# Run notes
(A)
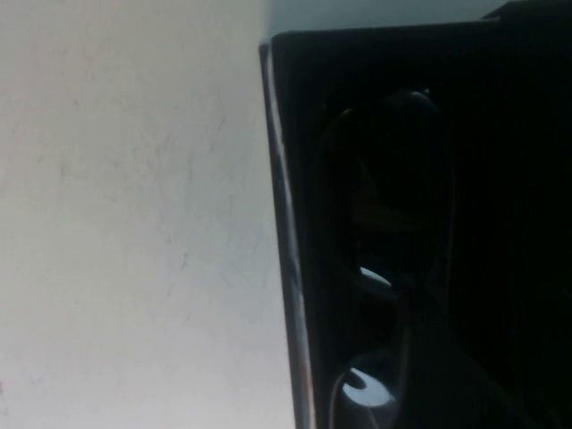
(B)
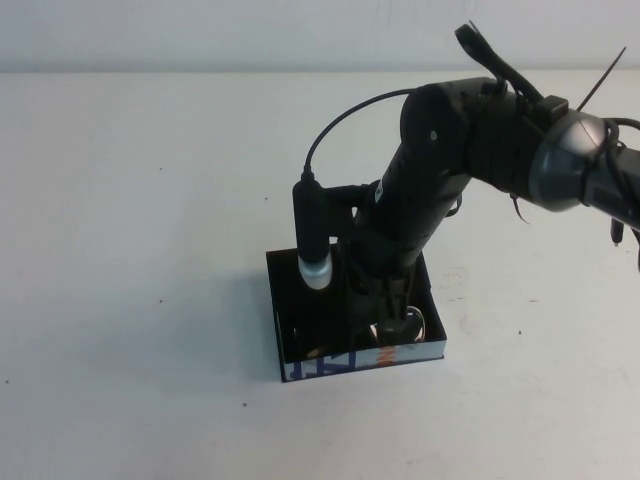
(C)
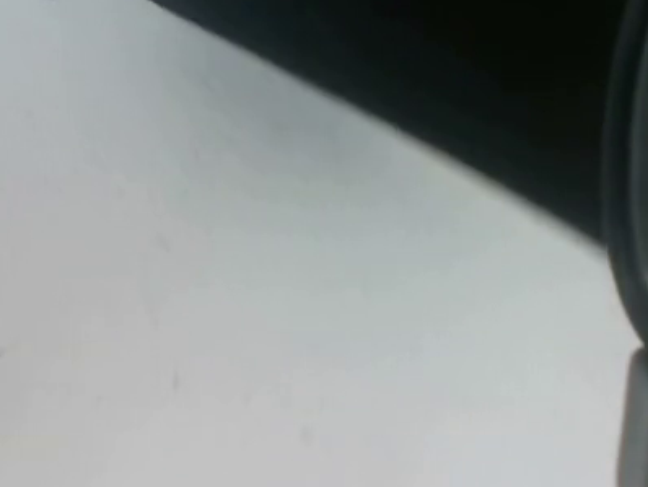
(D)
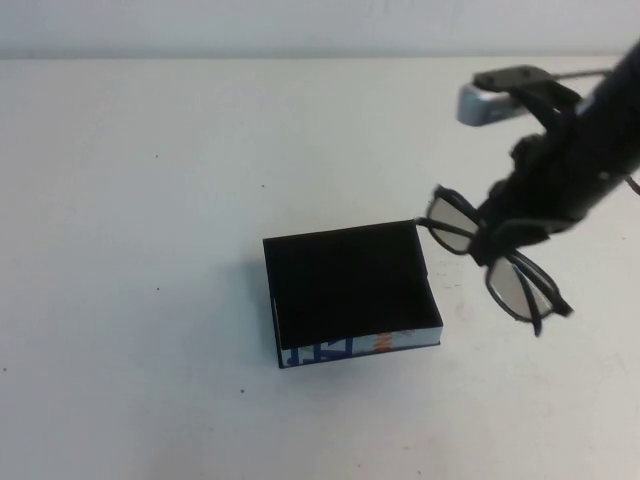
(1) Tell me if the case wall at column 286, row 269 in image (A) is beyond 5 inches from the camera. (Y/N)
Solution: Y
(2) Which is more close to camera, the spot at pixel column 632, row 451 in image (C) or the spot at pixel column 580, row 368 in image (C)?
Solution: The spot at pixel column 632, row 451 in image (C), by the look of it.
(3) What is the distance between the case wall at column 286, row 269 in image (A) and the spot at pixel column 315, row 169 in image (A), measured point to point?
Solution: Roughly 1.4 inches.
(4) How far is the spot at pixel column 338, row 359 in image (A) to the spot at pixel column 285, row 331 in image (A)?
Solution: About 1.2 inches.
